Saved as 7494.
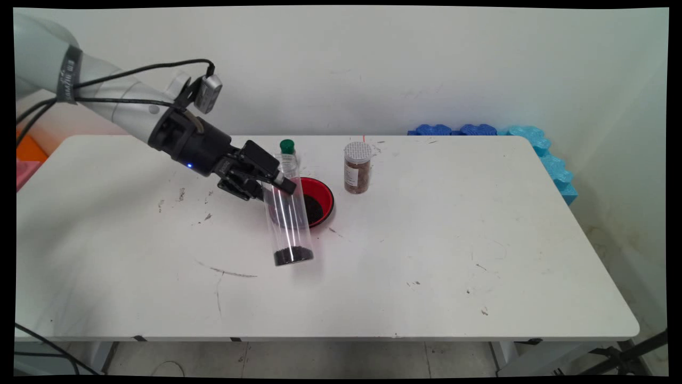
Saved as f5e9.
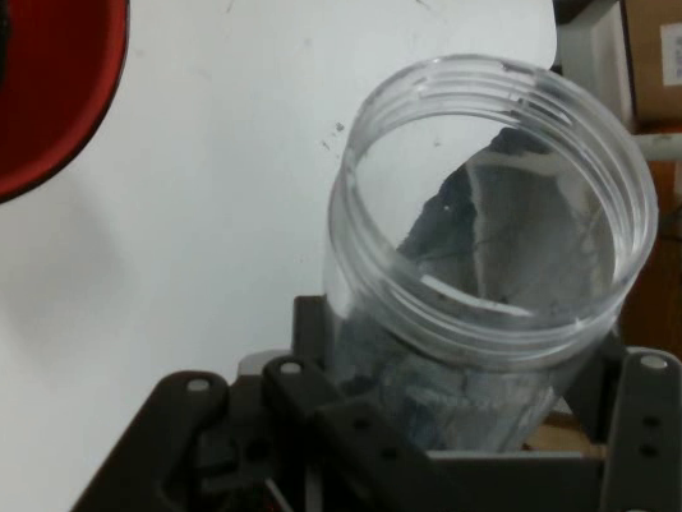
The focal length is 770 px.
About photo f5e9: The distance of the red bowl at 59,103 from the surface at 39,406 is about 0.14 m.
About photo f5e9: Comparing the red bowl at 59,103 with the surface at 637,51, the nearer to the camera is the red bowl at 59,103.
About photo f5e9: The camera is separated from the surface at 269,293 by 0.46 m.
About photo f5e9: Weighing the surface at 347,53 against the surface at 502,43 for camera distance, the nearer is the surface at 347,53.
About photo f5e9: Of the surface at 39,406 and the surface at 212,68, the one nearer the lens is the surface at 39,406.
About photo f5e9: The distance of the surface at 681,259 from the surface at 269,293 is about 1.01 m.
